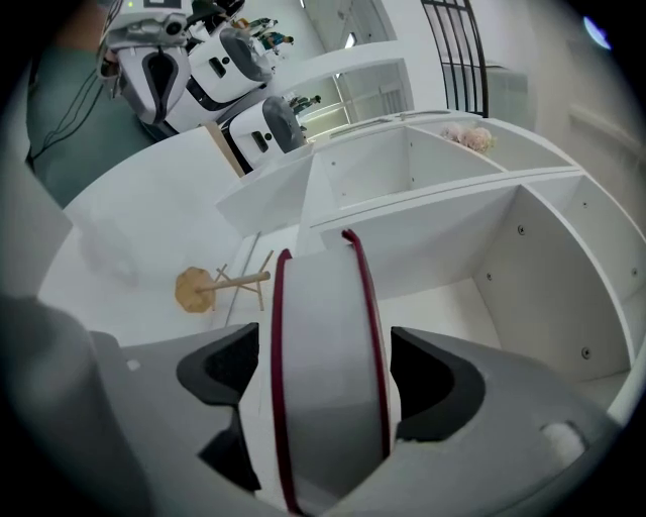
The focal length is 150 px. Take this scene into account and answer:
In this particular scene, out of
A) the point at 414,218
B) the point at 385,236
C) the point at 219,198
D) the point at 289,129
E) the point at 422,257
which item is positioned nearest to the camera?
the point at 414,218

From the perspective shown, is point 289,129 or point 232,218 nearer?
point 232,218

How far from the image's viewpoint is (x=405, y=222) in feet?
0.546

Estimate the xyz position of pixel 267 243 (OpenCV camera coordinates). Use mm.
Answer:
(-253, -53, 669)

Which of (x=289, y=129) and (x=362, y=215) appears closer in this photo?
(x=362, y=215)

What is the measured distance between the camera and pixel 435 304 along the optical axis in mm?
270

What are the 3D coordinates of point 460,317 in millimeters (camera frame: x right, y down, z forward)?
(274, 124, 231)

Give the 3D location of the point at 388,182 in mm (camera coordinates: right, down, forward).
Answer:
(241, -274, 513)

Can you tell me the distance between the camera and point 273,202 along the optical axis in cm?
59.4

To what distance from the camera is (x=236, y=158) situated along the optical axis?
3.241 feet

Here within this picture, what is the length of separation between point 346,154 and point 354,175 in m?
0.079

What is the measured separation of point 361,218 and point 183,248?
0.624 m

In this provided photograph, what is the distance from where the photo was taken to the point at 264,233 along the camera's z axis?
74.1 centimetres

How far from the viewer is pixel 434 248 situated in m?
0.199

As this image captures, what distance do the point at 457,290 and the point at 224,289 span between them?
781 mm

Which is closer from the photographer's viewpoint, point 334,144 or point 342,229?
point 342,229

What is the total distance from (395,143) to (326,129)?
5555mm

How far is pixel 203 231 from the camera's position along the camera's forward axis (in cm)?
53.8

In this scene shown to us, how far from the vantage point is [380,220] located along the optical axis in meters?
0.166

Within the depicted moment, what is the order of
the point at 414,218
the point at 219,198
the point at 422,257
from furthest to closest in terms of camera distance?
1. the point at 219,198
2. the point at 422,257
3. the point at 414,218

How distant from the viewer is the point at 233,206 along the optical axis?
0.609 metres

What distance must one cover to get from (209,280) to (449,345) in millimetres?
648

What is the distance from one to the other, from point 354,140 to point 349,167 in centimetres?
9.0
